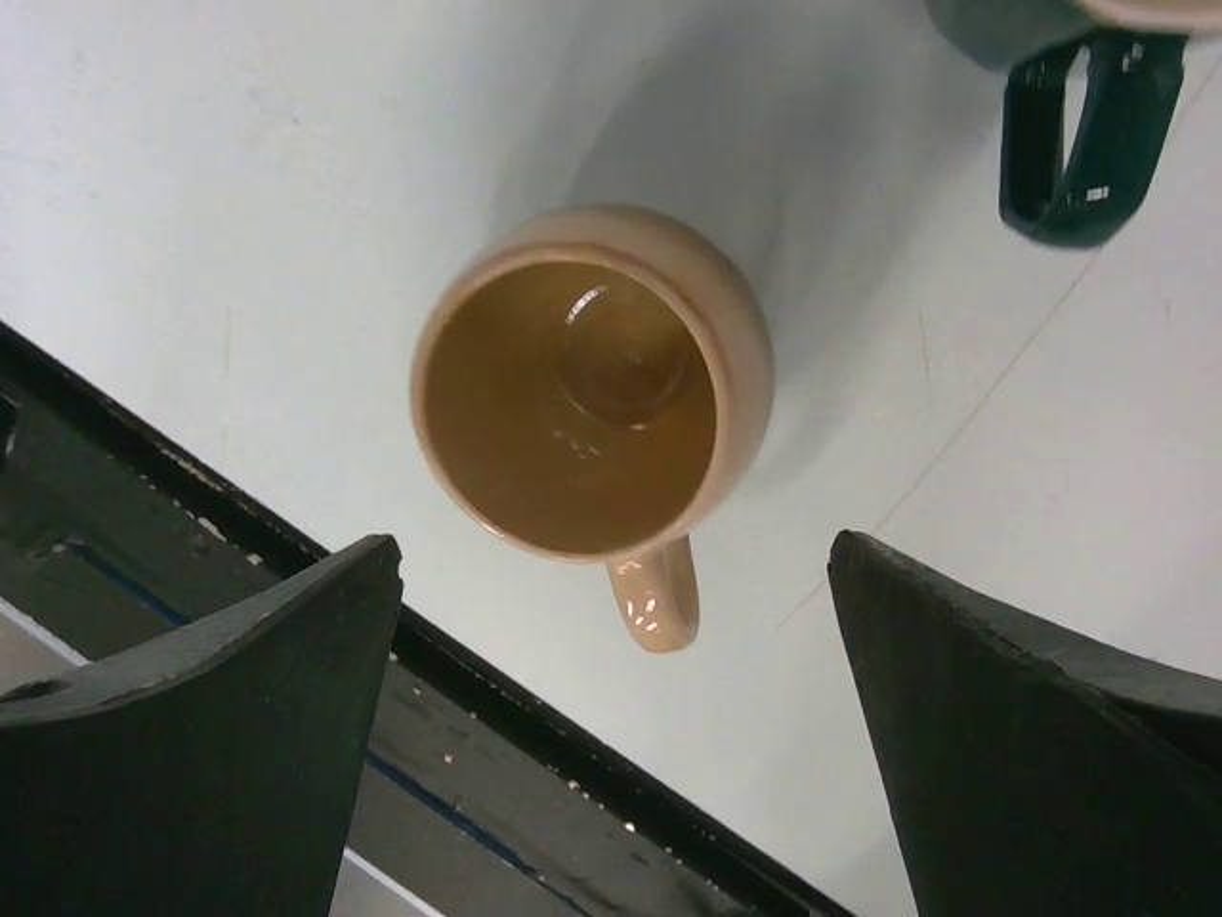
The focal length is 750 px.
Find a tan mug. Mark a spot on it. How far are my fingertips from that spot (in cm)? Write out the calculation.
Where the fingertips would meet: pixel (613, 548), depth ≈ 14.9 cm
Tan mug: pixel (592, 373), depth ≈ 26.5 cm
Ahead = object depth - fingertip depth = 26.5 - 14.9 = 11.6 cm
Right of the fingertips ≈ -0.8 cm
Down from the fingertips ≈ -4.9 cm
Distance = sqrt(ahead^2 + right^2 + down^2) = sqrt(11.6^2 + (-0.8)^2 + (-4.9)^2) = 12.6 cm
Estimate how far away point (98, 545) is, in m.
0.356
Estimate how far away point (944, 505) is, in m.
0.262
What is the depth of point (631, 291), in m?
0.255
